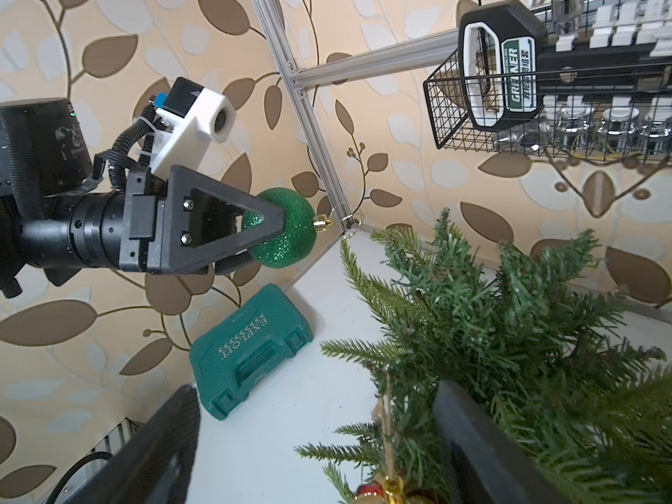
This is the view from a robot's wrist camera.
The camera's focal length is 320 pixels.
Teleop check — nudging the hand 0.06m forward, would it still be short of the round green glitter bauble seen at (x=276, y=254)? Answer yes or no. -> Yes.
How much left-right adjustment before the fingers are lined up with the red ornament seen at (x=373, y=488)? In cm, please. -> Roughly 3.6cm right for the red ornament seen at (x=373, y=488).
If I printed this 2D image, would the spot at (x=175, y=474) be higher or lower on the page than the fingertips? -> In the 2D image, the spot at (x=175, y=474) appears lower than the fingertips.
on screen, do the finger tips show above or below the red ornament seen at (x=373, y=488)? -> In the photo, the finger tips are above the red ornament seen at (x=373, y=488).
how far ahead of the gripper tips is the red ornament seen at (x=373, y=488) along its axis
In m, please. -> Something like 0.039m.
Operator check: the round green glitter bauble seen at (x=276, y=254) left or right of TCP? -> Looks like left.
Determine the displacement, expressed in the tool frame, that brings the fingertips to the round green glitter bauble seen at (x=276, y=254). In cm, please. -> Measured from the fingertips in the gripper frame, the round green glitter bauble seen at (x=276, y=254) lies 2.5cm left, 2.7cm down and 12.4cm forward.
